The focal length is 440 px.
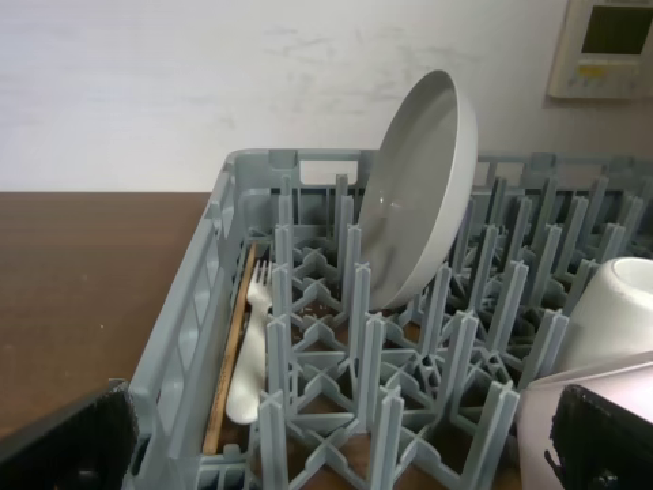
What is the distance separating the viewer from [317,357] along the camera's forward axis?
1.045 feet

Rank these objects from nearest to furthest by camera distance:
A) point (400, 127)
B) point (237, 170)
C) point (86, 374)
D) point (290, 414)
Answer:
point (290, 414) < point (86, 374) < point (400, 127) < point (237, 170)

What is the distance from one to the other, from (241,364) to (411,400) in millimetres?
118

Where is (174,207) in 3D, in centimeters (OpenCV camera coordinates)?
(-19.5, -4.8, 57.8)

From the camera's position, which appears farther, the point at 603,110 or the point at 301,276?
the point at 603,110

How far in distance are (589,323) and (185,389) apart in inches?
9.23

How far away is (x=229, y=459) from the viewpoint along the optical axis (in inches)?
9.78

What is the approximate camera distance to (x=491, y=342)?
0.32 m

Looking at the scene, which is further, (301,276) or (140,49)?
(140,49)

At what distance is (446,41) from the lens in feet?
1.77

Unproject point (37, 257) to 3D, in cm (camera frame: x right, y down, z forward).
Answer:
(-30.0, 1.3, 46.8)

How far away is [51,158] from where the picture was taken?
0.59 meters

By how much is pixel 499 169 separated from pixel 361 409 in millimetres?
322

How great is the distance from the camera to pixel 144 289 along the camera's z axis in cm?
42.7

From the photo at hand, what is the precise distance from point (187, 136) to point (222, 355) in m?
0.36

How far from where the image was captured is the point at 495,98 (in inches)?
22.69

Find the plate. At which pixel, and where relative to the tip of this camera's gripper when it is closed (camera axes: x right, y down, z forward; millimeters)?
(423, 177), offset (76, -89, 262)

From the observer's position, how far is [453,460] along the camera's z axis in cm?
25.6
